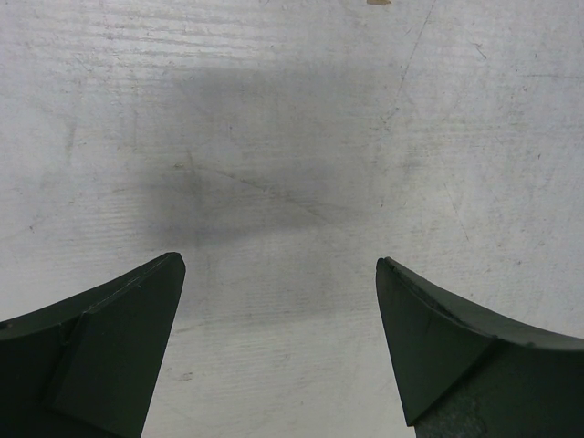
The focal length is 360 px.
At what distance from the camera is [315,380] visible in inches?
9.62

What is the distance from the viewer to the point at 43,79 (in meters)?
0.151

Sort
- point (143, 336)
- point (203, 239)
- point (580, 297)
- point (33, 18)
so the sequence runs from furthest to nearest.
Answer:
point (580, 297), point (203, 239), point (33, 18), point (143, 336)

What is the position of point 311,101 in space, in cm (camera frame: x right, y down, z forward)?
(1.1, -6.1, 17.9)

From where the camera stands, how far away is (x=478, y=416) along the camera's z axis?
0.228 feet

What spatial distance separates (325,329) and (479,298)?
114 millimetres

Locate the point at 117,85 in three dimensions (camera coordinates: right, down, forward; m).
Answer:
(-0.077, -0.061, 0.158)

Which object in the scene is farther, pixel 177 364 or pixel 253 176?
pixel 177 364

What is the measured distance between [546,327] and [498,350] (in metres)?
0.278

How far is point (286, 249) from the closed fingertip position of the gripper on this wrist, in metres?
0.055

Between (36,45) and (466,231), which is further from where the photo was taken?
(466,231)

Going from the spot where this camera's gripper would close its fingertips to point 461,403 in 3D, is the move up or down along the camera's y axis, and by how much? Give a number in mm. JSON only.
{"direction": "down", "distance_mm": 21}

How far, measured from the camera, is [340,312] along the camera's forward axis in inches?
9.00

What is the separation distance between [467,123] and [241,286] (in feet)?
0.520

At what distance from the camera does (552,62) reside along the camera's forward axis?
20.0 cm

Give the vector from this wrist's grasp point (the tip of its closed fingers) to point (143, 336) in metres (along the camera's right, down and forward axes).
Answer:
(-0.041, 0.019, -0.037)

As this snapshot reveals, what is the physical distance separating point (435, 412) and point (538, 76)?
0.202m

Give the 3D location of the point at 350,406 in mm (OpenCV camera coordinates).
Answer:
(44, 134, 261)

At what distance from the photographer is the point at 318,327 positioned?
0.229m

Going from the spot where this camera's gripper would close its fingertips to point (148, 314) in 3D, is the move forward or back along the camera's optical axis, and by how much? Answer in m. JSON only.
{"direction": "back", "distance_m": 0.034}

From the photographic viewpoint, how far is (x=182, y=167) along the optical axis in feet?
0.579

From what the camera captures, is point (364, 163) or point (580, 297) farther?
point (580, 297)

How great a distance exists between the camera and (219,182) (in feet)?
0.601

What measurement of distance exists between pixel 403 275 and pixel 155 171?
12.5 cm

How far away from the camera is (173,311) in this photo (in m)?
0.142

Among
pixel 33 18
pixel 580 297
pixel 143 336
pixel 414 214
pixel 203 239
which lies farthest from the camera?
pixel 580 297
